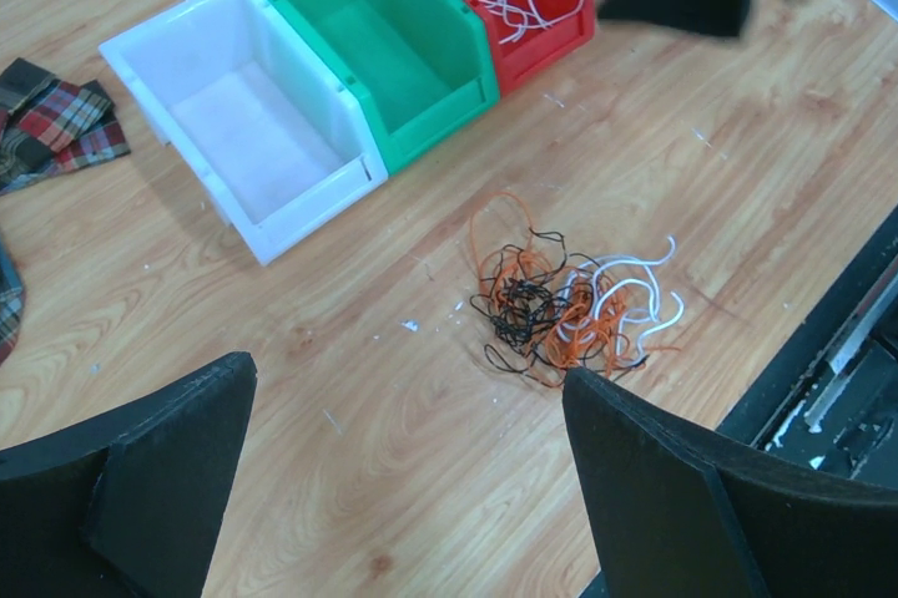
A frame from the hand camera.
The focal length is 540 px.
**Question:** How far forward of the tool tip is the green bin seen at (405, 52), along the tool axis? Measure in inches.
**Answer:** 15.9 in

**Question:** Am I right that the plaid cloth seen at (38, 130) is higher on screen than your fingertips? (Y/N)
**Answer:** Y

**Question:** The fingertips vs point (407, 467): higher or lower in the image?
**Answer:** higher

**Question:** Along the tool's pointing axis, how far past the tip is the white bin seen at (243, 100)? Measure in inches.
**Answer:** 13.4 in

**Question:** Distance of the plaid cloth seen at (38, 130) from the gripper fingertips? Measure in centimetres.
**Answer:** 41.9 cm

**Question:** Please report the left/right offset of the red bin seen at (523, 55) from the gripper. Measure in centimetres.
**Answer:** right 8.9 cm

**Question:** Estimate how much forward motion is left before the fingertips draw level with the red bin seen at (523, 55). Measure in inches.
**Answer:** 14.6 in

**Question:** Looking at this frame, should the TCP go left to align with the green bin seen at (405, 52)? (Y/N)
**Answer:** Y

